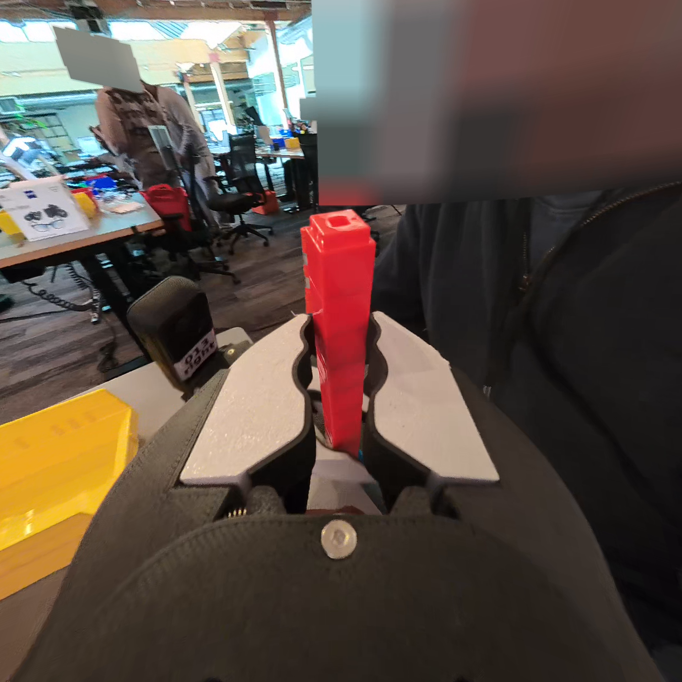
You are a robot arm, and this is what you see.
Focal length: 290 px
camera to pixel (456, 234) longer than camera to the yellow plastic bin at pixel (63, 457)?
no

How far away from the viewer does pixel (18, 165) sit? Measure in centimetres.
225.6 centimetres, roughly.

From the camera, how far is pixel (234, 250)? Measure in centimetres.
Approximately 322.7 centimetres.

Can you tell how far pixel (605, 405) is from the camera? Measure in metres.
It's about 0.236 metres away.

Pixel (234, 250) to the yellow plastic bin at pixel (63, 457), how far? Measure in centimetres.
About 309.2 centimetres, straight-line.

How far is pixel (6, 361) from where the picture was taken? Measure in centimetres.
Looks like 197.8 centimetres.

